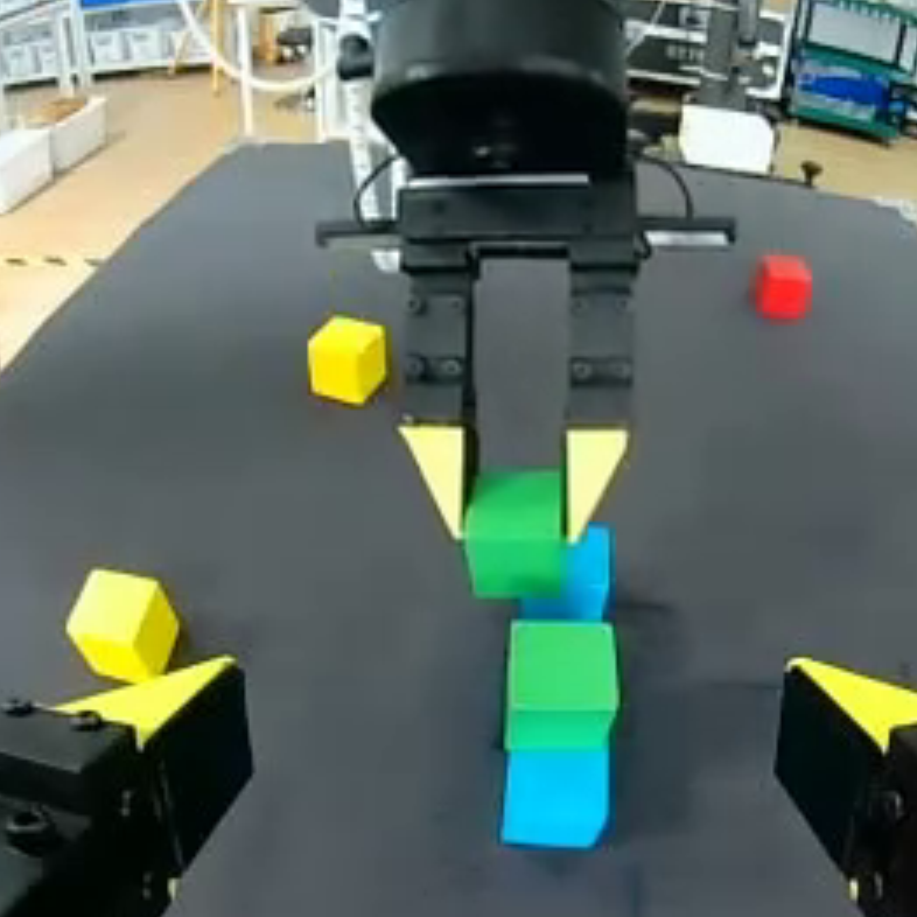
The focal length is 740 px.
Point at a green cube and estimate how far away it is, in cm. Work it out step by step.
Position in the image: (561, 663)
Endpoints: (507, 685), (616, 690)
Apparent size = sqrt((616 - 507)**2 + (690 - 685)**2) = 109 px
Actual size ~ 3.0 cm
Distance from the camera = focal length * actual size / apparent size = 740 * 3.0 / 109 = 20.4 cm
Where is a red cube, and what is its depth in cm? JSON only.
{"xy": [785, 281], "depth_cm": 46.0}
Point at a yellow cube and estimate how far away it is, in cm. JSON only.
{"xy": [124, 621], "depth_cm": 22.4}
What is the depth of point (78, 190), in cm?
242.9
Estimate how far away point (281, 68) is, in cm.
372.0
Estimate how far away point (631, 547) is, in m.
0.31
